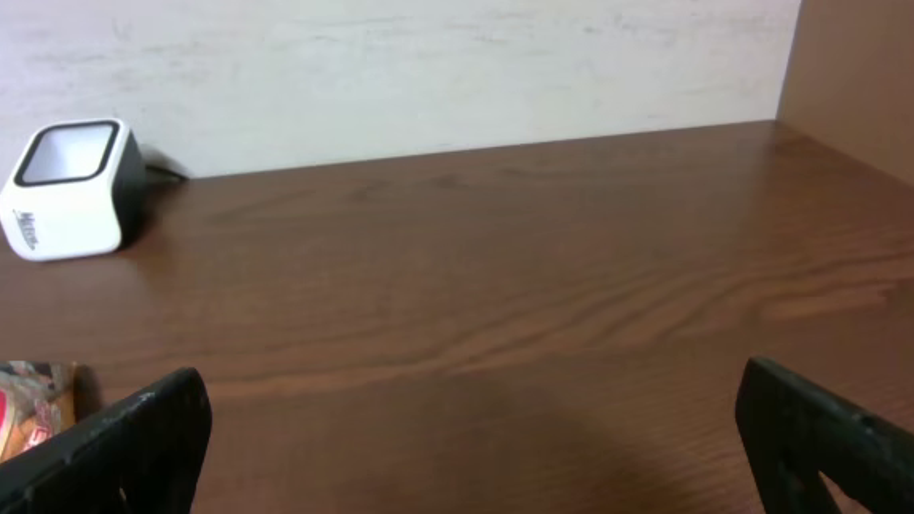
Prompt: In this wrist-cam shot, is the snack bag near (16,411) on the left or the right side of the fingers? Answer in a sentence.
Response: The snack bag near (16,411) is positioned to the gripper's left.

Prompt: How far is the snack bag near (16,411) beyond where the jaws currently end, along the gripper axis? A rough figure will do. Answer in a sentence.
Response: In the pointing direction, the distance still to close between the jaws and the snack bag near (16,411) is 11 cm.

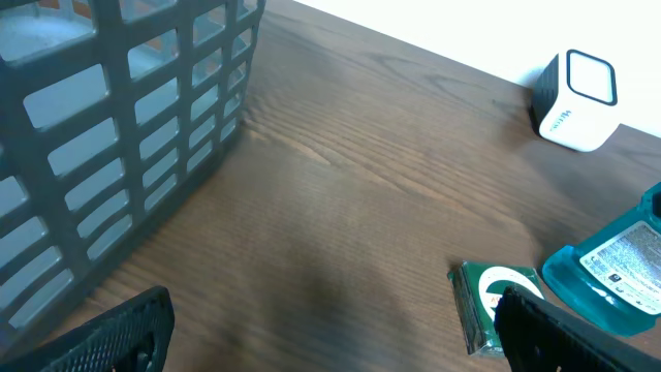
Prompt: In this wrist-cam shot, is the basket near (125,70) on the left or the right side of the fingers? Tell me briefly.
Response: The basket near (125,70) is positioned to the gripper's left.

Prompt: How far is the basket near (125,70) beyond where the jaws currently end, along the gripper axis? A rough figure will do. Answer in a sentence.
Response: In the pointing direction, the distance still to close between the jaws and the basket near (125,70) is 5 cm.

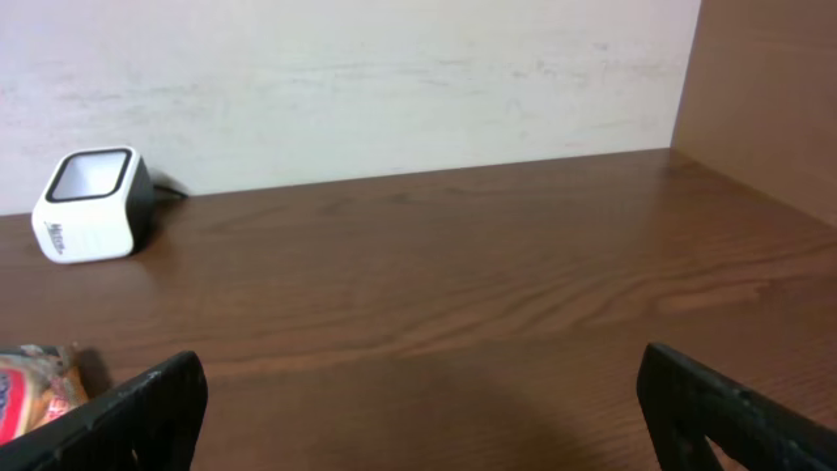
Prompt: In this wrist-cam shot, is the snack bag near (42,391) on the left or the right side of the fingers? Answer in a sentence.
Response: The snack bag near (42,391) is positioned to the gripper's left.

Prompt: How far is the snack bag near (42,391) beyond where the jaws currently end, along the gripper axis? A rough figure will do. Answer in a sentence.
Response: In the pointing direction, the distance still to close between the jaws and the snack bag near (42,391) is 11 cm.

